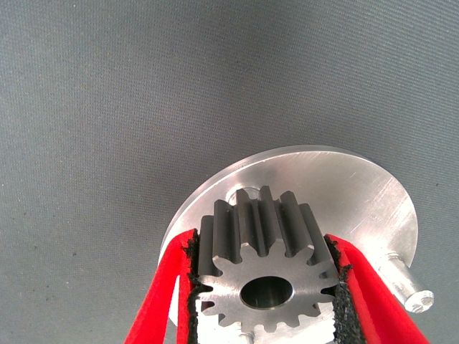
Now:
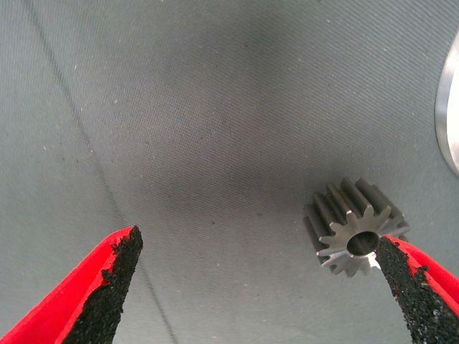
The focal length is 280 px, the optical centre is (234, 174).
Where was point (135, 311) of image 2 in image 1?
out of view
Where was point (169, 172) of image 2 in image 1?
out of view
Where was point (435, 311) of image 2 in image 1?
on the gripper
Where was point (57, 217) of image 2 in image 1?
out of view
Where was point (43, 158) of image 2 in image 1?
out of view
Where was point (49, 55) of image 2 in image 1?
out of view
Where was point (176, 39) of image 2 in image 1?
out of view
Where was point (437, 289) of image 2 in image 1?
on the gripper
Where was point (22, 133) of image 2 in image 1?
out of view
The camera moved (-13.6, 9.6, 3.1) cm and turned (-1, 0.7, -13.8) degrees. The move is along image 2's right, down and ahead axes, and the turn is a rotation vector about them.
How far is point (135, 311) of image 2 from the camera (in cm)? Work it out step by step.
In image 1: out of view, so can't triangulate
Estimated depth ≈ 17.2 cm
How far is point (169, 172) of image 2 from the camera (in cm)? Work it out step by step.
In image 1: out of view, so can't triangulate
Estimated depth ≈ 13.0 cm
